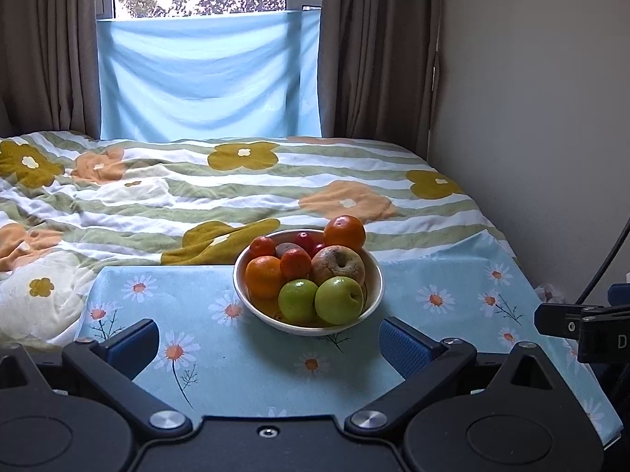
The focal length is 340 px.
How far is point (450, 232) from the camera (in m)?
0.854
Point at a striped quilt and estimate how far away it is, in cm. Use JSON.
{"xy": [27, 218], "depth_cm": 92.9}
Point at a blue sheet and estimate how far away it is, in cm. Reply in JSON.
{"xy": [208, 76], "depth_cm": 151.7}
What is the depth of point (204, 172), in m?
1.172
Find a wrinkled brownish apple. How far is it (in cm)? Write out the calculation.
Location: (336, 260)
Edges: (312, 265), (364, 265)
Span in pixels = 364 - 312 = 52 px
True span ≈ 6.8 cm
Distance from the camera = focal length * true span / span in pixels = 340 * 6.8 / 52 = 44.5 cm
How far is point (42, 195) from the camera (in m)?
1.014
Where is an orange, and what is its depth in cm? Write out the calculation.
Location: (264, 281)
Edges: (258, 257), (269, 298)
Span in pixels = sqrt((269 - 258)^2 + (298 - 257)^2) = 42 px
True span ≈ 5.4 cm
Distance from the camera = focal length * true span / span in pixels = 340 * 5.4 / 42 = 43.7 cm
